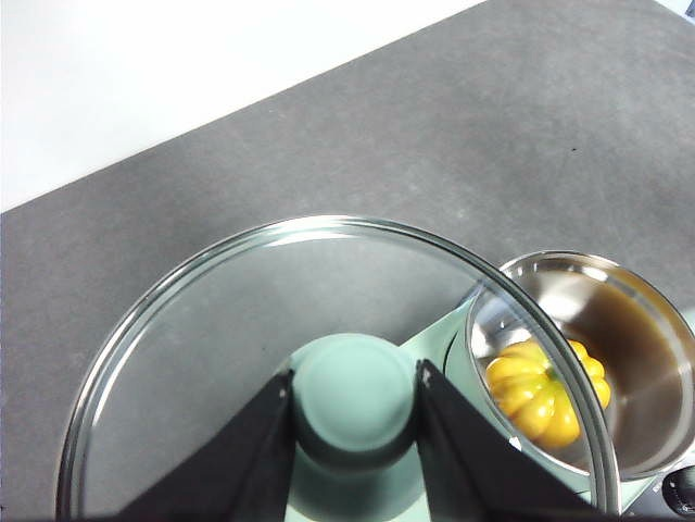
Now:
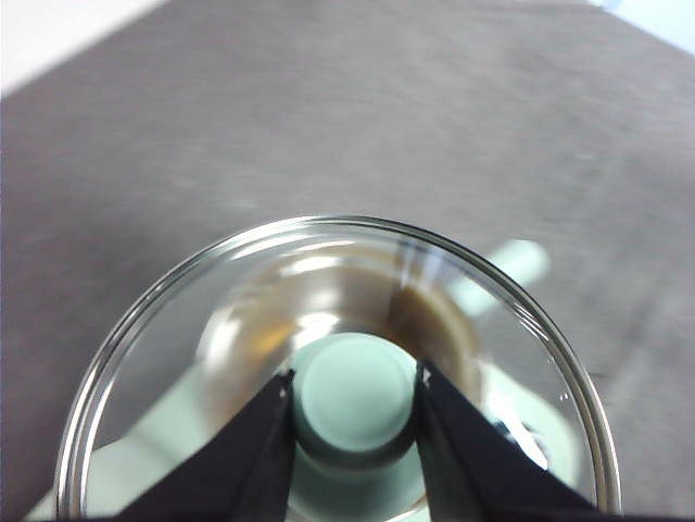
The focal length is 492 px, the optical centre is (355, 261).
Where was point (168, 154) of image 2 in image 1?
[403, 162]
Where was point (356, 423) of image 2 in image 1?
moved
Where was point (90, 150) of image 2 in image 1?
[344, 147]
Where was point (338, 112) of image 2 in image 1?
[551, 154]
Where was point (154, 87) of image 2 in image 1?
[398, 107]
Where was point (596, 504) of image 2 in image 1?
on the gripper
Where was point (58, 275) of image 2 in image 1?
hidden
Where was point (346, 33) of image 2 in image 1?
[567, 87]
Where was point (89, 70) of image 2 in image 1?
[350, 85]
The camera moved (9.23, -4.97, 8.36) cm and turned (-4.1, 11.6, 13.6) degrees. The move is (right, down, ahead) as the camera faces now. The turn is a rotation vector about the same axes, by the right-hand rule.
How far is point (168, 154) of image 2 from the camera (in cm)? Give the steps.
Same point in image 1: (403, 162)
Lens distortion: small
With the camera's turn undone = (403, 162) rotated by (4.1, -11.6, -13.6) degrees = (274, 127)
Disparity in x = 274 - 168 = 106 px
Pixels from centre = 274 - 355 = -81 px
Depth = (focal length * move right - pixels from centre * move ahead) / disparity = (492 * 9.23 - (-81) * 8.36) / 106 = (4541.16 - (-677.16)) / 106 = 5218.32 / 106 = 49.2 cm
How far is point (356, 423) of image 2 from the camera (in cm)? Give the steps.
Same point in image 1: it moved, so can't triangulate
Depth ~ 10.5 cm
